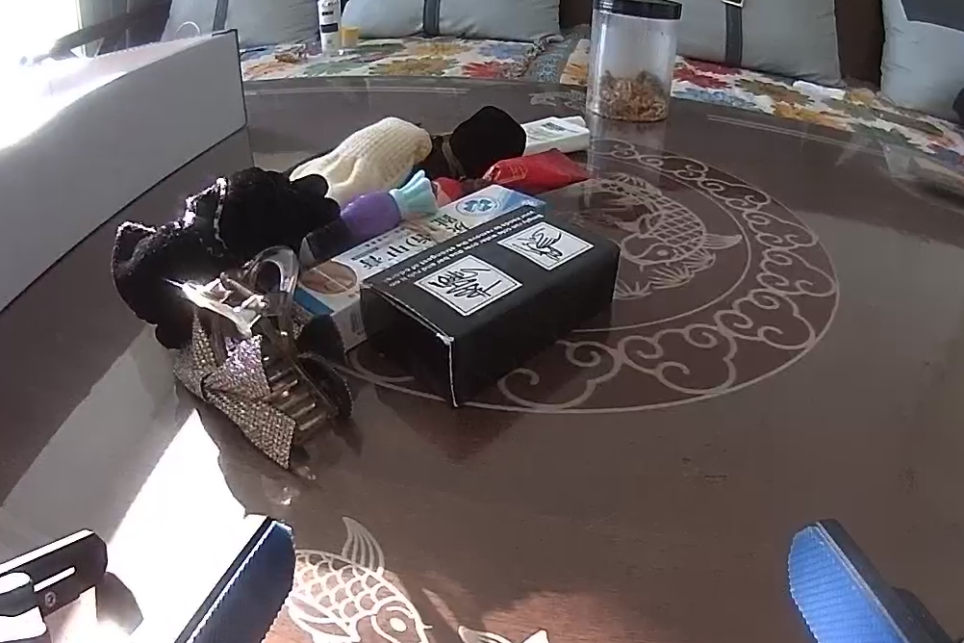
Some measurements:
Q: Is the breadth of the black box at (476, 304) smaller than 2 inches? True or false?
A: false
Q: camera to the black box at (476, 304) distance pls
Give it in inches.
A: 8.6 inches
